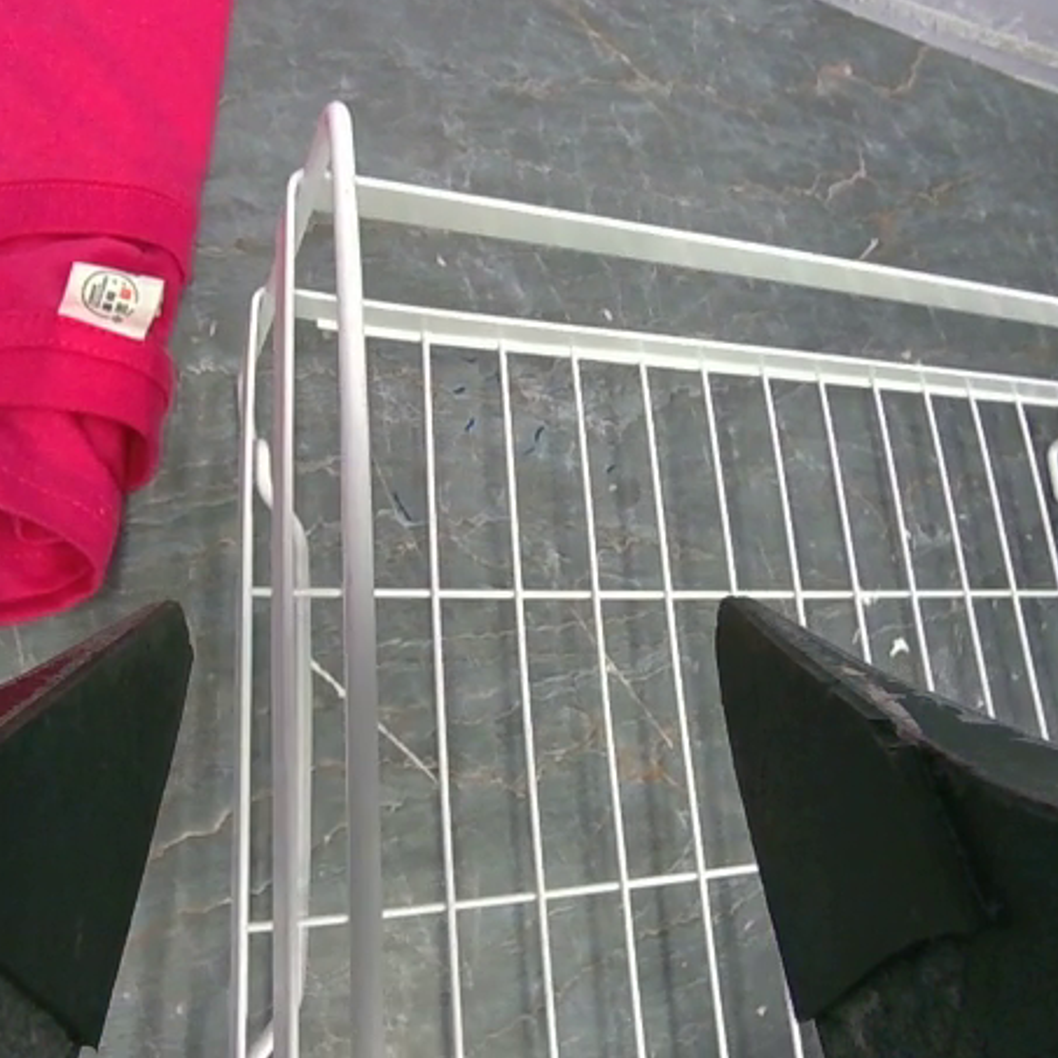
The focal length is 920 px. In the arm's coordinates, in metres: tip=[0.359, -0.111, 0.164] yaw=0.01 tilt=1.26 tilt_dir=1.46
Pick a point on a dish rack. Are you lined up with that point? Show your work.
Dish rack: at (524, 884)
Spot straight below the gripper: (286, 725)
Offset right in the image ≈ 0.080 m
Offset up in the image ≈ -0.048 m
Image right, in the arm's axes = (cos(yaw), sin(yaw)) = (cos(0.01), sin(0.01)) = (1.000, 0.010)
Image up, in the arm's axes = (-sin(yaw), cos(yaw)) = (-0.010, 1.000)
Move = offset right × image right + offset up × image up = 0.080 × (1.000, 0.010) + (-0.048) × (-0.010, 1.000) = (0.080, -0.047) m
Target = tip + move = (0.359, -0.111) + (0.080, -0.047) = (0.439, -0.158) m
Length of the move = √(0.080² + (-0.047)²) = 0.093 m
Lined up (within 0.02 m)? 0.093 ≥ 0.02, so no
